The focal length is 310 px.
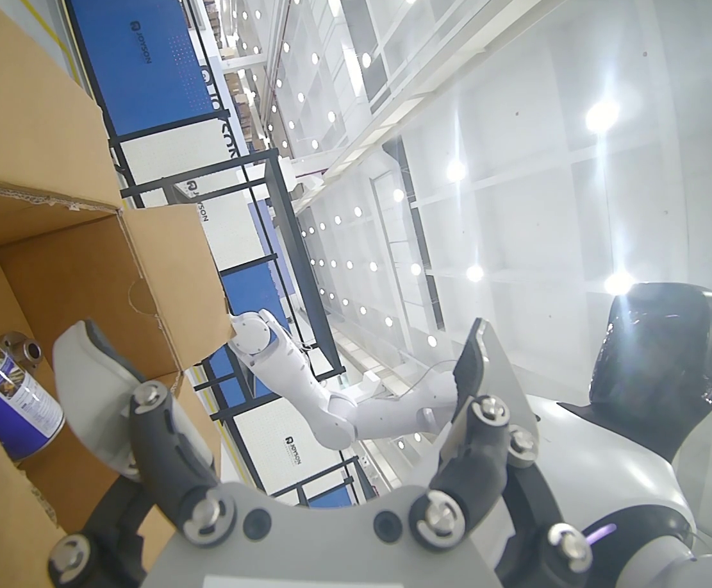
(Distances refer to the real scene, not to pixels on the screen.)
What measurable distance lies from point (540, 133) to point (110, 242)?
4.976 meters

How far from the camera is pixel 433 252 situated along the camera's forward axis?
20.020 feet

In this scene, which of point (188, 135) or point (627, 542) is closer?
point (627, 542)

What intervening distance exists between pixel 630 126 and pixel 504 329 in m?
2.980

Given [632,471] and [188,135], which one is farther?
[188,135]

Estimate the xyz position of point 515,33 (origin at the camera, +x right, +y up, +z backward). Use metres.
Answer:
(2.014, 3.271, -3.965)

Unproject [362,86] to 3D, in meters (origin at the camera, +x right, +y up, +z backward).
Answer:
(0.123, 3.896, -5.856)

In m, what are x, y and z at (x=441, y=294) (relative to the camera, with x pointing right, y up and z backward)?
(1.643, -0.017, -6.143)

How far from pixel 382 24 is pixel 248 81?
409.1cm

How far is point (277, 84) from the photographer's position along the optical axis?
7.586 meters

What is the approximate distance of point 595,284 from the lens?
3.994 m

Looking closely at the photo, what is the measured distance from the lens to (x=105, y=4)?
2209mm

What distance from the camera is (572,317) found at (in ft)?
13.998

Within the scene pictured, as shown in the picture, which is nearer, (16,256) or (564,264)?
(16,256)

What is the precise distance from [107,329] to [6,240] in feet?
0.479

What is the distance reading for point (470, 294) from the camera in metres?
5.535

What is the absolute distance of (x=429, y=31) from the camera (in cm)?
450.3

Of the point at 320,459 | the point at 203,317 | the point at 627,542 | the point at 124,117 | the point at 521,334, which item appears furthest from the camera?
the point at 521,334

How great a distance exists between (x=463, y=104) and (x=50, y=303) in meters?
5.727

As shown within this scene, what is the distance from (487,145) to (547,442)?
516.1cm

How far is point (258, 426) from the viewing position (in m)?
3.100

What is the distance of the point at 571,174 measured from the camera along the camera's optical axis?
391.8 centimetres

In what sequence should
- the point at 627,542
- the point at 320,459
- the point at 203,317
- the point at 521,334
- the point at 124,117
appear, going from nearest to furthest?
the point at 627,542, the point at 203,317, the point at 124,117, the point at 320,459, the point at 521,334
